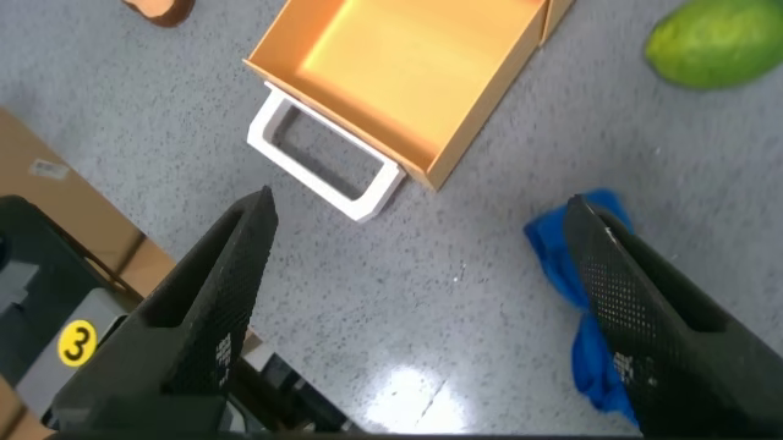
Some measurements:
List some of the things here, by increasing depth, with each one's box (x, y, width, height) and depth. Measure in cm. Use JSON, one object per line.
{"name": "green papaya", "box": [645, 0, 138, 89], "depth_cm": 26.6}
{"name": "blue cloth", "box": [524, 188, 113, 236], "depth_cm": 26.6}

